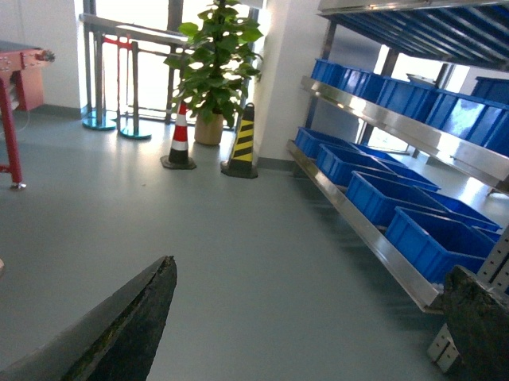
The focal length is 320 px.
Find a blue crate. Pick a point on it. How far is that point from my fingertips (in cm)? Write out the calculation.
Where the fingertips would meet: pixel (288, 268), depth ≈ 10.1 cm
Blue crate: pixel (412, 99), depth ≈ 150.6 cm
Forward = object depth − fingertip depth = 150.6 − 10.1 = 140.5 cm
Right of the fingertips ≈ 71.3 cm
Down from the fingertips ≈ -48.4 cm
Total distance = √(forward² + right² + down²) = √(140.5² + 71.3² + (-48.4)²) = 164.8 cm
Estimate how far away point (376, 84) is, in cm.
184.8
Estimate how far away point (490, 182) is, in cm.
107.3
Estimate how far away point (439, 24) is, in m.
1.621
